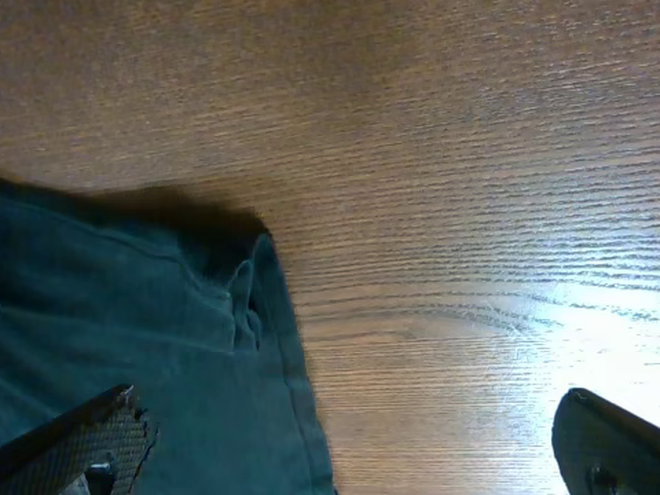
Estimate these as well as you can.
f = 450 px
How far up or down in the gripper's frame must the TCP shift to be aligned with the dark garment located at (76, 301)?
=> 4.0cm down
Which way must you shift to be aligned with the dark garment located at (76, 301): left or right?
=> left
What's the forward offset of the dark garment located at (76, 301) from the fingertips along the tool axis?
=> about 10.7cm
